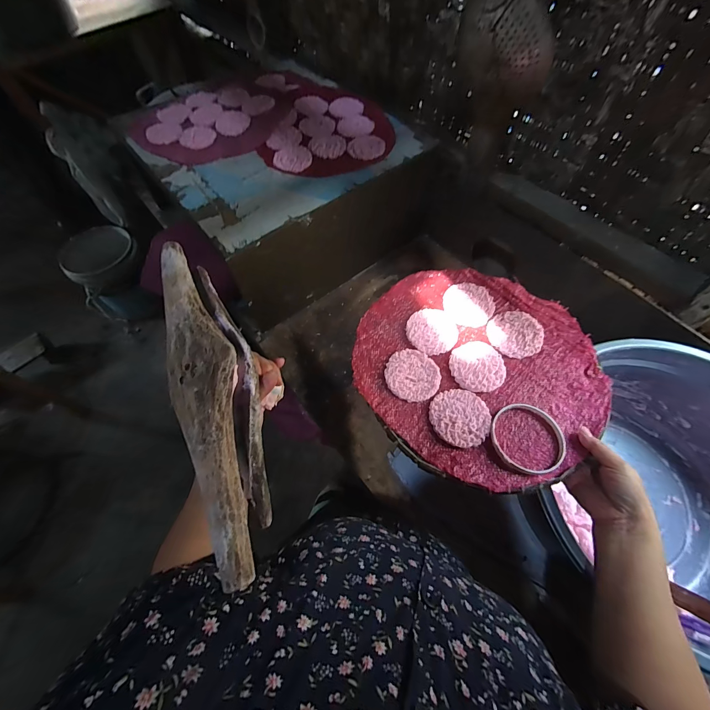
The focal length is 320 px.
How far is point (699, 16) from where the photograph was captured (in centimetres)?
47.5

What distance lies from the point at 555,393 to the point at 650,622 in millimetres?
246

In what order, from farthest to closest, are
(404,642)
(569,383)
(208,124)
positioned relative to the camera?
(208,124) > (569,383) > (404,642)

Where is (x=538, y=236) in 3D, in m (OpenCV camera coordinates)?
(0.417, -0.268, 0.737)

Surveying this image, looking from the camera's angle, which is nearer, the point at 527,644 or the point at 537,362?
the point at 527,644

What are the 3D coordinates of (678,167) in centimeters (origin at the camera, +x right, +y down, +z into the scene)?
(57.8, -33.5, 58.0)

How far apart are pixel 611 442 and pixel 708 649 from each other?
313 millimetres

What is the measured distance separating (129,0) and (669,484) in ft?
7.94

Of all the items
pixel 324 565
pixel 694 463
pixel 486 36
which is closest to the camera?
pixel 324 565

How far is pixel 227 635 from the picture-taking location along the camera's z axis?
204 millimetres

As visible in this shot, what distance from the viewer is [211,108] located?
0.78 meters

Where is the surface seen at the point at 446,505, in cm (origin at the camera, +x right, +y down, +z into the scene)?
(15.5, 25.4, 54.7)

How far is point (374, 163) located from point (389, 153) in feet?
0.15

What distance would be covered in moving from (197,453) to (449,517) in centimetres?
45.0

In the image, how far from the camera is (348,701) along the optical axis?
0.18 m

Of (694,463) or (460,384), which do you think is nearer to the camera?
(460,384)

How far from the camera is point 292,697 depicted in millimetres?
180

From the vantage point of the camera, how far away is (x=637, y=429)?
630 mm

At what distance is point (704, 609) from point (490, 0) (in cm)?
80.6

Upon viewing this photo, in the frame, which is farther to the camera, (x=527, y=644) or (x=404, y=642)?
(x=527, y=644)

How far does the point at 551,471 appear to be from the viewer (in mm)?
395

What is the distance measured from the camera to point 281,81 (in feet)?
2.79

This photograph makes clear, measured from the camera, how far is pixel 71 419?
156.9 centimetres
